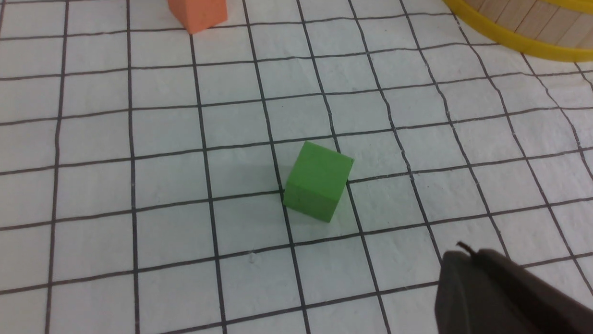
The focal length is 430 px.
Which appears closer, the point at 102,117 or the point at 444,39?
the point at 102,117

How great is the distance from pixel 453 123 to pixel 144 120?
23.8 cm

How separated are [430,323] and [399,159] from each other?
11.8 cm

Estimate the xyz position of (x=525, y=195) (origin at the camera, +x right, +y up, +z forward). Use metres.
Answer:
(0.170, -0.021, 0.321)

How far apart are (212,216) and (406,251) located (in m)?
0.13

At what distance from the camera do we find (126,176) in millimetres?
294

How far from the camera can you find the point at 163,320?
0.822 feet

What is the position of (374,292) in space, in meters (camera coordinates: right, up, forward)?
(0.049, -0.079, 0.272)

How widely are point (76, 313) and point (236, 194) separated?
0.12m

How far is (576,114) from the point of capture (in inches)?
14.51

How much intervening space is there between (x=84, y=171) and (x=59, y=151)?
0.02m

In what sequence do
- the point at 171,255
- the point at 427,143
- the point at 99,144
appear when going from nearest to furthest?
the point at 171,255
the point at 99,144
the point at 427,143

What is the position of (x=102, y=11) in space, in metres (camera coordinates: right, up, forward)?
(-0.161, 0.128, 0.365)

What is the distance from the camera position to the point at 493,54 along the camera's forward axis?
0.39 metres

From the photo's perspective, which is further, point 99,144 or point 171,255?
point 99,144

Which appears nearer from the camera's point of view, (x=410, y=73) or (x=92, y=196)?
(x=92, y=196)

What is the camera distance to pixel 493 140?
34.4 centimetres

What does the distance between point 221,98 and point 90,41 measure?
117 mm

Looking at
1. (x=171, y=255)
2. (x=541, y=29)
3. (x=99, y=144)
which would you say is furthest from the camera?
(x=541, y=29)

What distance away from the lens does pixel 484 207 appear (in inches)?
12.30

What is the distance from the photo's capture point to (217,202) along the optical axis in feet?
0.95

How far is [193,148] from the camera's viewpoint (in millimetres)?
310

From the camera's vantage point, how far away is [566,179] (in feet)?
1.09
